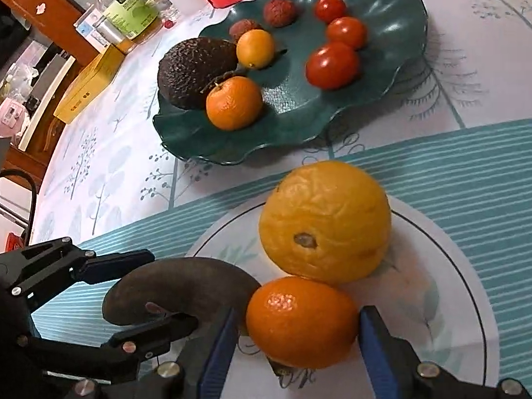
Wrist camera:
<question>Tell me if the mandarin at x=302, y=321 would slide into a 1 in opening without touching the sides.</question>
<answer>No</answer>
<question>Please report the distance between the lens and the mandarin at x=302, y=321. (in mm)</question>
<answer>Roughly 106 mm from the viewpoint.</answer>
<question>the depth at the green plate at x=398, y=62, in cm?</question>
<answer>I'd estimate 14.4 cm.</answer>
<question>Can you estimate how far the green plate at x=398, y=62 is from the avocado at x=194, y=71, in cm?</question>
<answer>14.6 cm</answer>
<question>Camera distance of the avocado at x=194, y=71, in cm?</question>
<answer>Around 19.0 cm.</answer>
